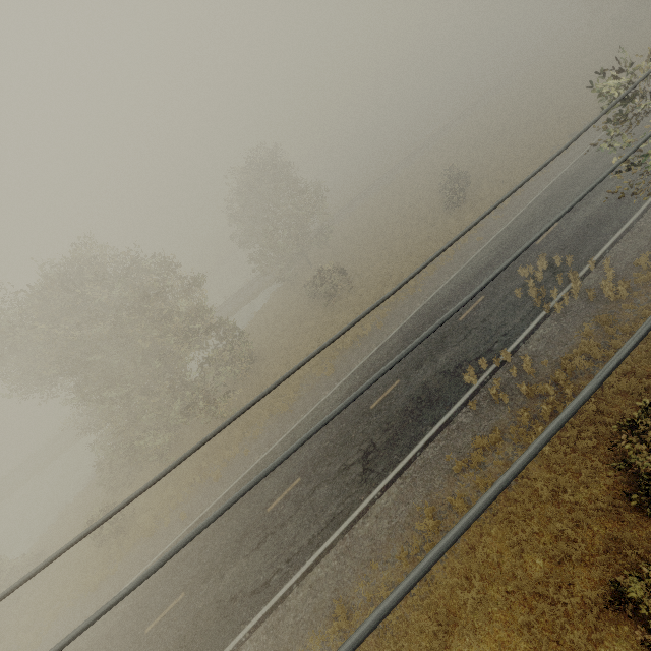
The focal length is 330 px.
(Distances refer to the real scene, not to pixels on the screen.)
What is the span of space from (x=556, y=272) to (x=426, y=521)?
586 inches

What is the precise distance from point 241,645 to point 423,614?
745 cm

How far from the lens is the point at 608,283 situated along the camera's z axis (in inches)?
597

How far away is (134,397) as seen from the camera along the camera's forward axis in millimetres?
22141

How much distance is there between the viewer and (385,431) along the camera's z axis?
53.3 ft

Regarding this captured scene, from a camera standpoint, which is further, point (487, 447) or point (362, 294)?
point (362, 294)

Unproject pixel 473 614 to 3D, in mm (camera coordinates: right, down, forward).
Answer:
(4568, 8932, 10047)

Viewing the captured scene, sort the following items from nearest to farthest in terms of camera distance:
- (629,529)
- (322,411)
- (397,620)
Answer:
1. (629,529)
2. (397,620)
3. (322,411)

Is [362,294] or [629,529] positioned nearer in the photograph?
[629,529]

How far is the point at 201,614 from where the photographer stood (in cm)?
1428

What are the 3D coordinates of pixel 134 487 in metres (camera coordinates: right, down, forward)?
(-14.45, 12.29, 24.66)

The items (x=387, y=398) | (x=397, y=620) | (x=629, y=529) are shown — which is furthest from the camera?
(x=387, y=398)

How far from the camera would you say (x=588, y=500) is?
10570 mm

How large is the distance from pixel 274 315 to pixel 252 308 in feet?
23.2

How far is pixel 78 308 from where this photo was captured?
20.2m

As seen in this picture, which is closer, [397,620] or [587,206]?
[397,620]

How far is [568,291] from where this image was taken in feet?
55.0

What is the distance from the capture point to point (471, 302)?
19.8 meters

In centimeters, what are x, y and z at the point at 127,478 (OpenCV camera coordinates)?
(-1601, 1239, 2634)

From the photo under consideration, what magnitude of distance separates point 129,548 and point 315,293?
22.9m
